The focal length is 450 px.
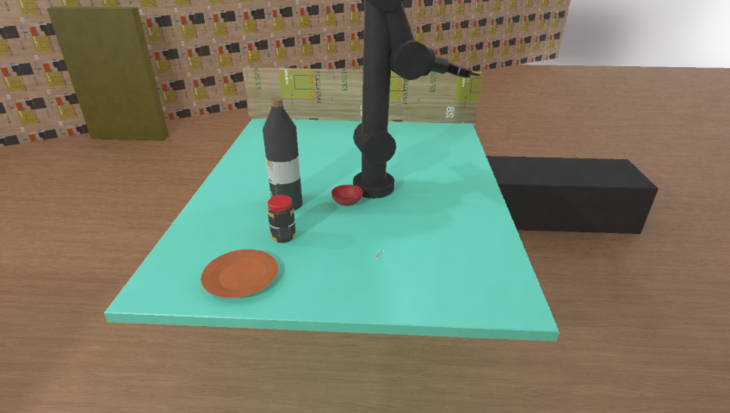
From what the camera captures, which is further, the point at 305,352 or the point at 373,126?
the point at 305,352

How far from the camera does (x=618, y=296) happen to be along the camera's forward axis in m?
1.859

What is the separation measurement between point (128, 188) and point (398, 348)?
1925 mm

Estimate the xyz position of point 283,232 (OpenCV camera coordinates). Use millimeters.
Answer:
(-202, 65, 1106)

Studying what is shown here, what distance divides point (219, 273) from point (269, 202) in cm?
20.2

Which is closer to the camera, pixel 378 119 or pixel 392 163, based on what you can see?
pixel 378 119

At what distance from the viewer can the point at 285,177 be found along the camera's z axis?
1.198 m

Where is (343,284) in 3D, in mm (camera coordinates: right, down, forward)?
(-47, 174, 996)

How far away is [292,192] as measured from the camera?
48.36 inches

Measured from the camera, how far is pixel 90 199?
252.9 cm

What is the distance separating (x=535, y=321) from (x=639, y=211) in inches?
64.03

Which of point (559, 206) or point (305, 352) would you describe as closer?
point (305, 352)

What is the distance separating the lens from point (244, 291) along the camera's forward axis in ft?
3.150

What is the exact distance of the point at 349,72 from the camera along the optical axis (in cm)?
176.0

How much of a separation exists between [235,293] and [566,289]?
58.29 inches

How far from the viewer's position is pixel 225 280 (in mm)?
1001

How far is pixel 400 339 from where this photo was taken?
5.442 ft

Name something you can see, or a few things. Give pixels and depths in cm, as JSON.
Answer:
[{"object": "bowl", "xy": [347, 194], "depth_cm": 132.1}, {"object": "bottle", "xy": [282, 154], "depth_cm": 116.2}, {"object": "jar", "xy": [281, 218], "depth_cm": 108.5}, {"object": "plate", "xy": [239, 273], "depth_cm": 102.2}]
